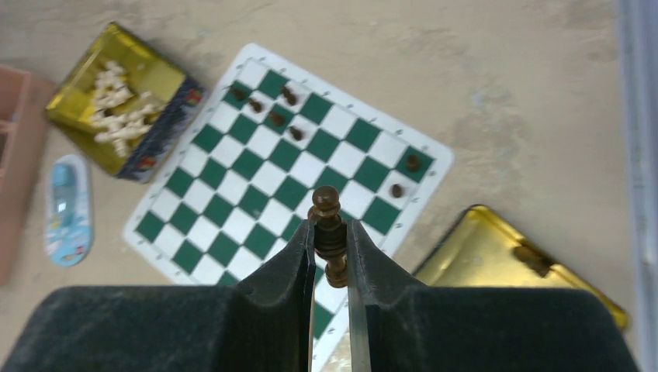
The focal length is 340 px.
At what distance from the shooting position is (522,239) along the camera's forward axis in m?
0.352

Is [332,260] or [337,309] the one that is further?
[337,309]

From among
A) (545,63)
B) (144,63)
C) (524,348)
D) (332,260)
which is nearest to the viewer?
(524,348)

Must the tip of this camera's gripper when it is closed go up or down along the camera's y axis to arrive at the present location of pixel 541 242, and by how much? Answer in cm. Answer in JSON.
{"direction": "down", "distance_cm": 4.2}

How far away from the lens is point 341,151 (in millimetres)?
431

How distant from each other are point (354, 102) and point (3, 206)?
1.751 ft

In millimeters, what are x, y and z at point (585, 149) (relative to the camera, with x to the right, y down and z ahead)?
(282, -47, 375)

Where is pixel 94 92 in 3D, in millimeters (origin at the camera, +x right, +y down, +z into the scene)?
(-371, -153, 513)

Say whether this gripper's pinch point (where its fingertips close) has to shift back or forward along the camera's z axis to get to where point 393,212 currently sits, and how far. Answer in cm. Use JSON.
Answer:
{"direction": "forward", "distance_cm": 25.5}

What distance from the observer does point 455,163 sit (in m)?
0.401

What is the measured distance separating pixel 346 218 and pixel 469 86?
222mm

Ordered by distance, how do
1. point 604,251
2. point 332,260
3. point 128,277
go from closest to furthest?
point 332,260, point 604,251, point 128,277

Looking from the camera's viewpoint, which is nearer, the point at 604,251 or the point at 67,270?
the point at 604,251

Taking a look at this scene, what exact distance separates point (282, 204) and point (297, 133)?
0.094 m

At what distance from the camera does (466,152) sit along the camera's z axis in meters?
0.401

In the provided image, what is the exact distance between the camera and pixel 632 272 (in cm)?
34.7

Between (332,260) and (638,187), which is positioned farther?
(638,187)

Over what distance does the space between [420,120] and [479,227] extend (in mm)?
146

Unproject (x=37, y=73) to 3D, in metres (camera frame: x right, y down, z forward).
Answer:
(-0.500, -0.199, 0.559)

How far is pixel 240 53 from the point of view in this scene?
0.484 meters

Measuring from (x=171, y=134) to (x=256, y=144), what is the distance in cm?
12.2

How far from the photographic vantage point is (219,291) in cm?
3.4

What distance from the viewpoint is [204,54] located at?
49.8 cm

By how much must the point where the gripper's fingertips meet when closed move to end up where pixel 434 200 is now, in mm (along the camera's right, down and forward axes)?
(119, -5, 249)

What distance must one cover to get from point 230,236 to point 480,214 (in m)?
0.311

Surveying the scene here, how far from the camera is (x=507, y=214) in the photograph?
38.1 cm

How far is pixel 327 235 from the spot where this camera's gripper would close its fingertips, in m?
0.009
